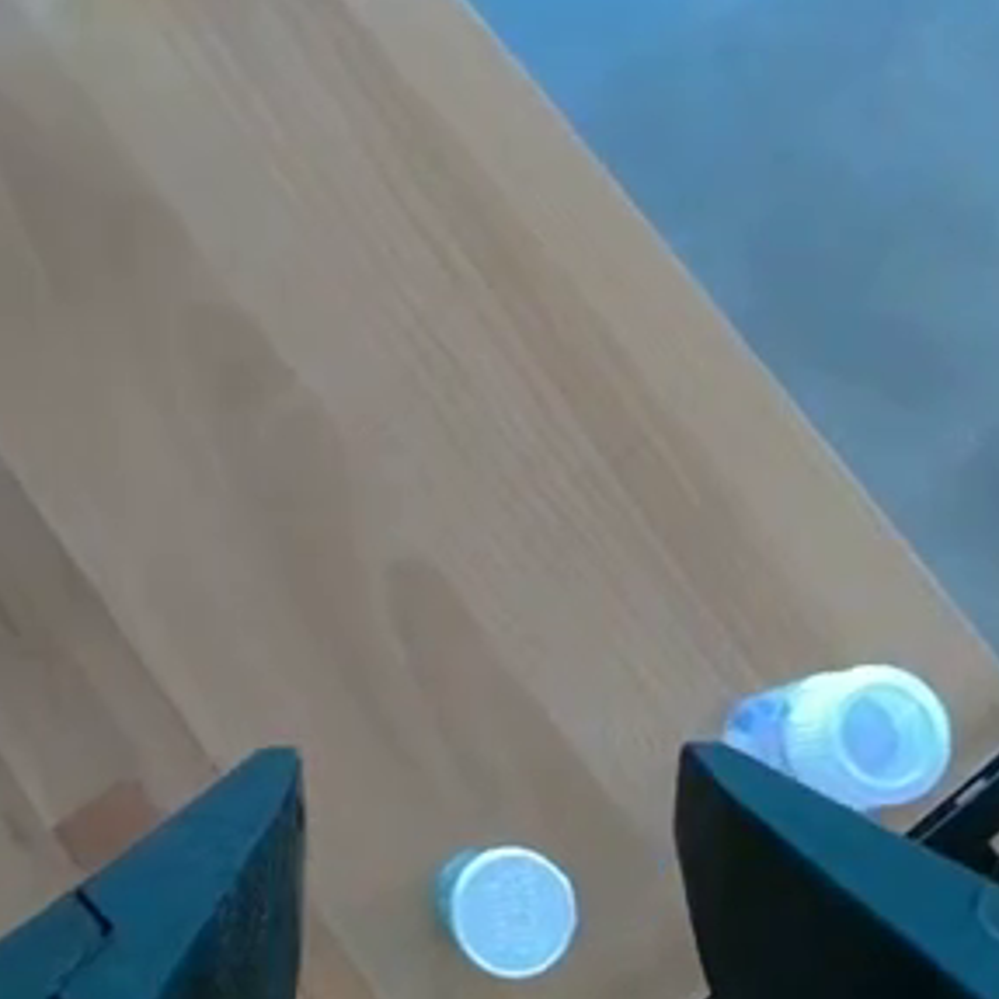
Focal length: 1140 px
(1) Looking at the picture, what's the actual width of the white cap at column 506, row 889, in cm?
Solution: 2.8 cm.
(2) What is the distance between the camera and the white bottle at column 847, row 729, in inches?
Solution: 10.0 in.
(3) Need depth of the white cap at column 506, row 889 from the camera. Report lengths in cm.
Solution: 23.9 cm.
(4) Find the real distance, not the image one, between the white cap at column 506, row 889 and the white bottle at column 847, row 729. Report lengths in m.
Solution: 0.086 m.
